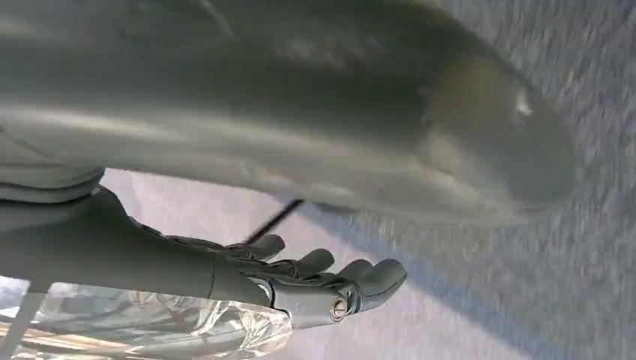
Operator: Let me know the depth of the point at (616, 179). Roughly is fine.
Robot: 509 mm.
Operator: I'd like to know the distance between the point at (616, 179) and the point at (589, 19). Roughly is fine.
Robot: 250 mm.
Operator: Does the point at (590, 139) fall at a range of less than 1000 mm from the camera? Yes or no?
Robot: Yes.
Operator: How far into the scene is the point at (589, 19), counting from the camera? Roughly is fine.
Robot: 457 mm.
